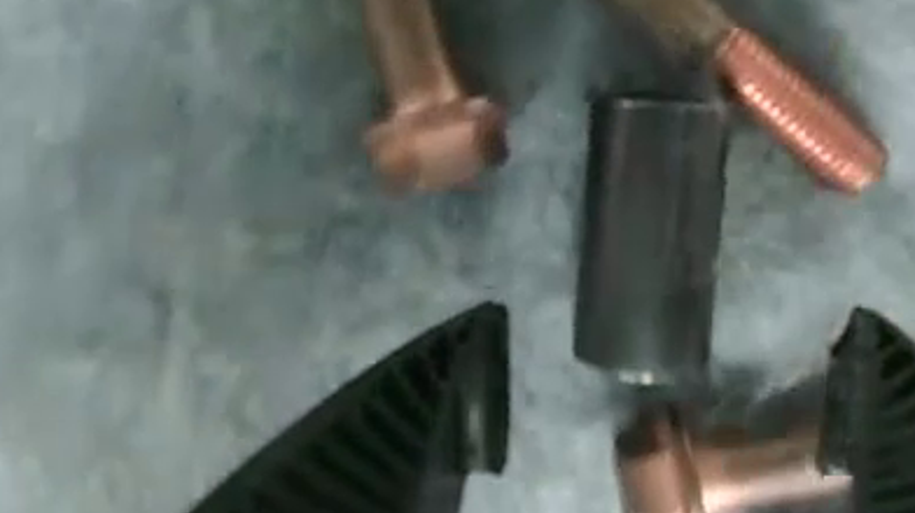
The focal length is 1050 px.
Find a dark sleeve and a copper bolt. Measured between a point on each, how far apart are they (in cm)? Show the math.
Dark sleeve: pixel (652, 234), depth ≈ 12.6 cm
Copper bolt: pixel (769, 472), depth ≈ 13.5 cm
Gap in the image plane ≈ 3.5 cm
Depth gap = 13.5 - 12.6 = 0.9 cm
Straight-line distance = sqrt(gap in the image plane^2 + depth gap^2) = sqrt(3.5^2 + 0.9^2) = 3.6 cm
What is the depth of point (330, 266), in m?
0.14
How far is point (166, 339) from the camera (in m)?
0.14
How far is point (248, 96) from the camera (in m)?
0.14
